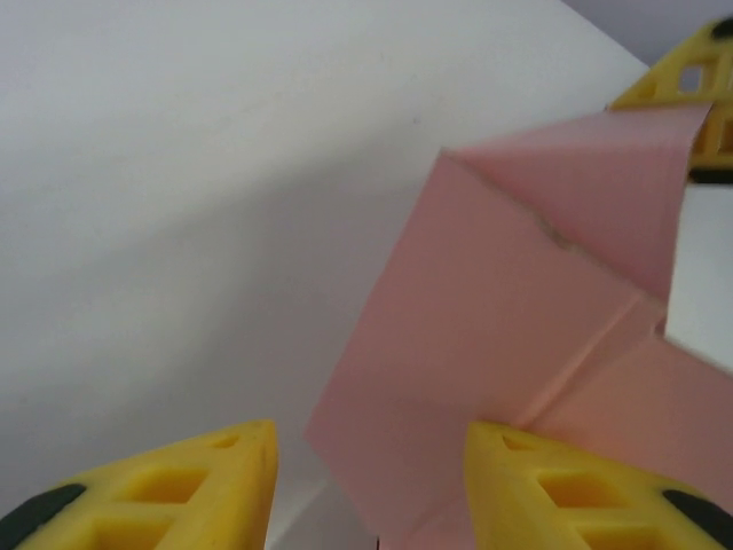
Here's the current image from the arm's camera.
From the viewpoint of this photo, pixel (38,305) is 17 cm away.
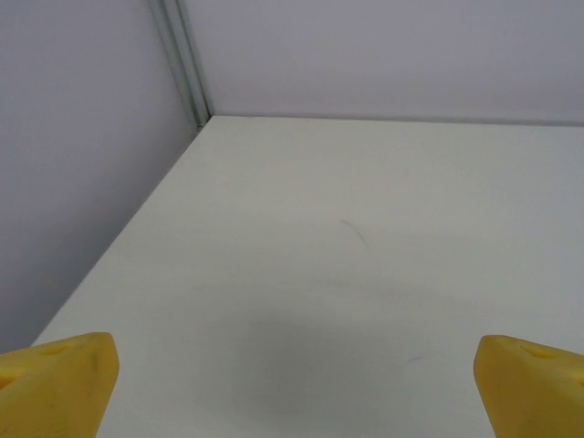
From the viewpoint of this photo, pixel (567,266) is 29 cm away.
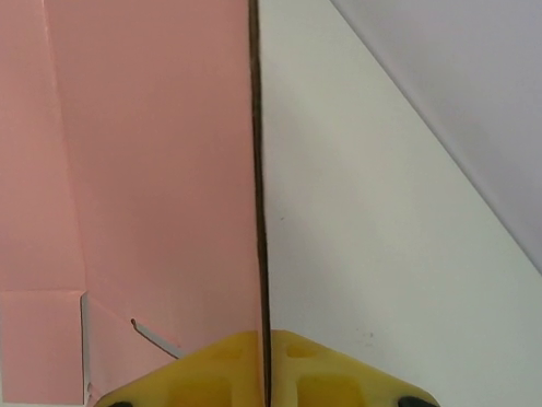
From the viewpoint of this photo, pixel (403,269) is 37 cm away.
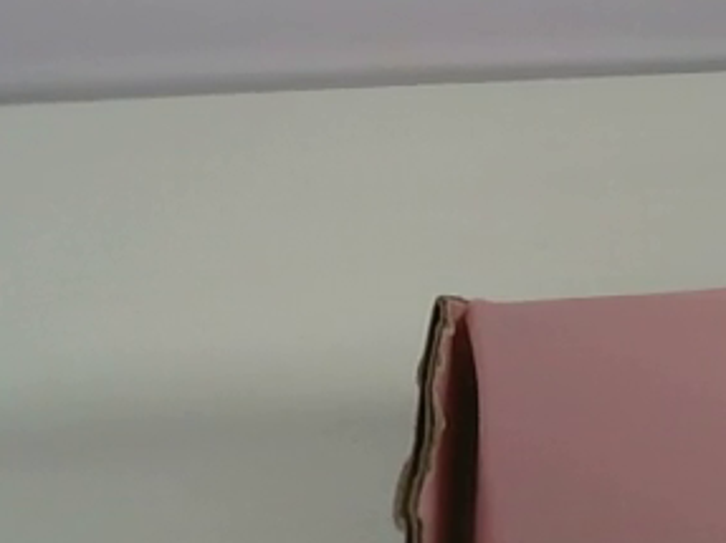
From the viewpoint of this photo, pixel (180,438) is 33 cm away.
